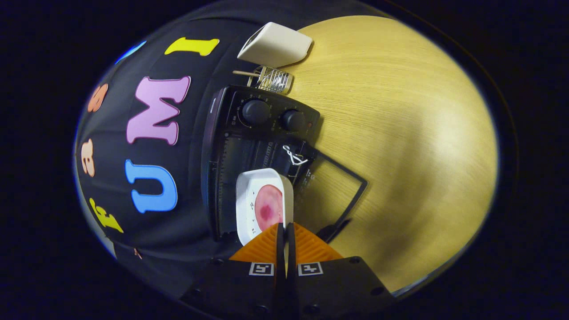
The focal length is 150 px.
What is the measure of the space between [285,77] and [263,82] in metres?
0.067

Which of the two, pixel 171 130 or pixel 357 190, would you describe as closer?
pixel 357 190

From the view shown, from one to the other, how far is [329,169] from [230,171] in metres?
0.174

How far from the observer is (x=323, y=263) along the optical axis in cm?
6.4

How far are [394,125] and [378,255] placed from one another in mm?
249

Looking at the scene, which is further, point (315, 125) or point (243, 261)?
point (315, 125)

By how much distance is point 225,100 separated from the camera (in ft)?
0.510

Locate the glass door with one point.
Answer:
(338, 187)

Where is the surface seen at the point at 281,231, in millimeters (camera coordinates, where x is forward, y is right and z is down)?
(123, -6, 70)

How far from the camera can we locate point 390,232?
16.5cm

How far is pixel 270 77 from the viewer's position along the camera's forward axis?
13.51 inches

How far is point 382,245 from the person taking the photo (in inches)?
6.70

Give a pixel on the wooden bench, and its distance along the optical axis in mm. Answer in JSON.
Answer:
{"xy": [400, 133], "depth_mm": 159}

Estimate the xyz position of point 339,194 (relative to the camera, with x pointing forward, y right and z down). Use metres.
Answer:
(0.244, 0.092, 0.059)

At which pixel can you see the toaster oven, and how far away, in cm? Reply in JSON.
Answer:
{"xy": [249, 146], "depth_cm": 21.8}

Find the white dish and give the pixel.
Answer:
[249,202]

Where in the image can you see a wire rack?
[273, 80]

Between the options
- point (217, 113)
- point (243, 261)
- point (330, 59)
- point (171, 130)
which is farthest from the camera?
point (171, 130)

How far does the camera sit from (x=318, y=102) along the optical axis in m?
0.277

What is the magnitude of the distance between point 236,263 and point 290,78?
443 millimetres

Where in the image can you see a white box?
(276, 44)

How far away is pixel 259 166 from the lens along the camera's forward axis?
0.255 m

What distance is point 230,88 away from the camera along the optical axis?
152 mm
